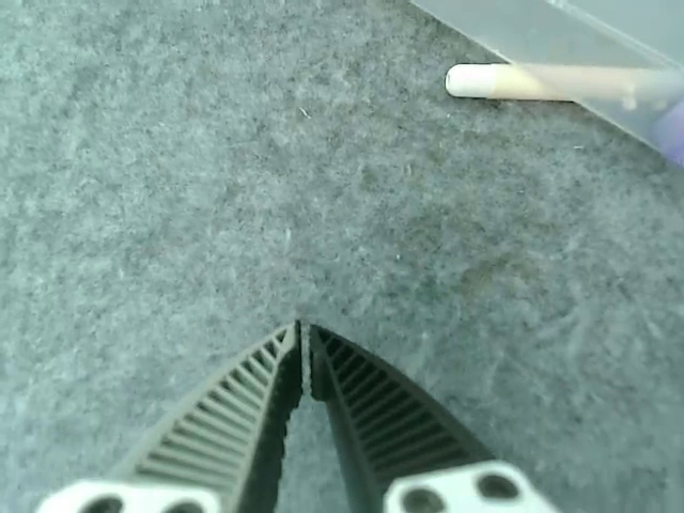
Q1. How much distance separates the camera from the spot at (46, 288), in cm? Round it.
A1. 16 centimeters or so.

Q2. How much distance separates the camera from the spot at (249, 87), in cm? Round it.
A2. 17 centimeters or so.

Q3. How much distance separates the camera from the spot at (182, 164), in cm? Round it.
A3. 17 centimeters or so.

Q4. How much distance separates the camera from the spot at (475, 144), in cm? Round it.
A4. 17 centimeters or so.

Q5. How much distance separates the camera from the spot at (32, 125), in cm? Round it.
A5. 17 centimeters or so.

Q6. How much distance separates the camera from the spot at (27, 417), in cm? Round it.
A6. 16 centimeters or so.

